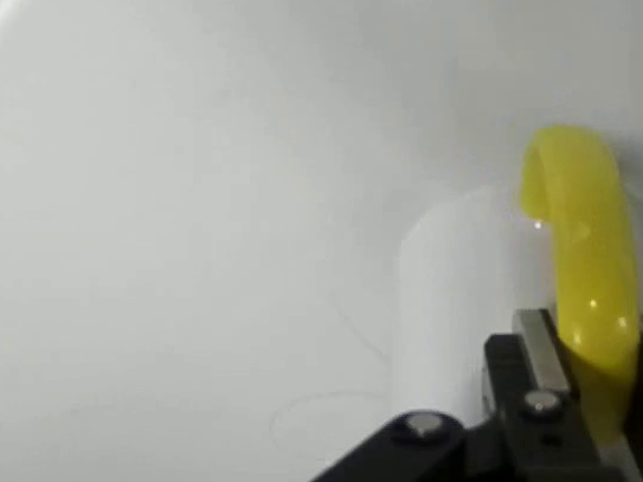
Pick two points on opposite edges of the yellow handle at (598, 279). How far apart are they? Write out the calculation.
True size ≈ 1.6 cm
Edges: (556, 291), (636, 269)
Apparent size = sqrt((636 - 556)^2 + (291 - 269)^2) = 83 px
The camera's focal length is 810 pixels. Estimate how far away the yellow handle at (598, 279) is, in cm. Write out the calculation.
Distance = focal length * true size / apparent size = 810 * 1.6 / 83 = 15.6 cm
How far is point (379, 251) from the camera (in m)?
0.264
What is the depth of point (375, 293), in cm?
27.8
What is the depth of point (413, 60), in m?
0.212
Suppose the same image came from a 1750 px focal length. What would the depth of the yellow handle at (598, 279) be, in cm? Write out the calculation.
Distance = focal length * true size / apparent size = 1750 * 1.6 / 83 = 33.7 cm
